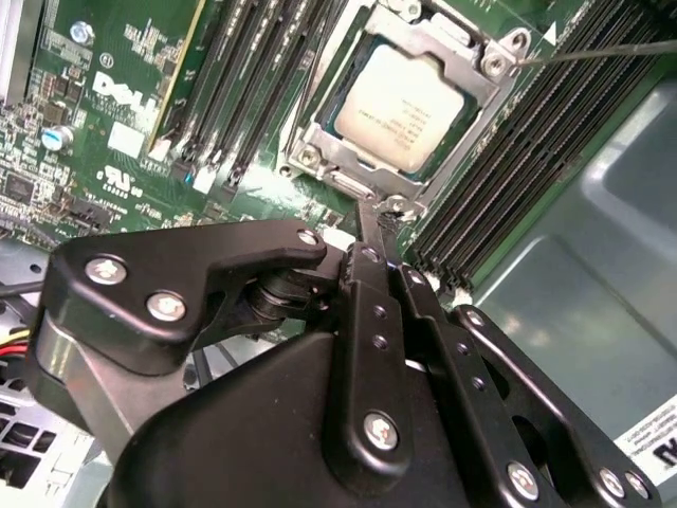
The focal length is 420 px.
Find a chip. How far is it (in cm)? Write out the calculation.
Pixel: (400, 108)
Edges: (371, 154), (431, 58)
Size in pixels = √((431 - 371)² + (154 - 58)²) = 113 px
True size ≈ 4.4 cm
Depth = focal length × true size / size in pixels = 420 × 4.4 / 113 = 16.4 cm
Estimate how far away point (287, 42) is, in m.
0.161
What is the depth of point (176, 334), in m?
0.066
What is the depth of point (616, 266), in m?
0.159
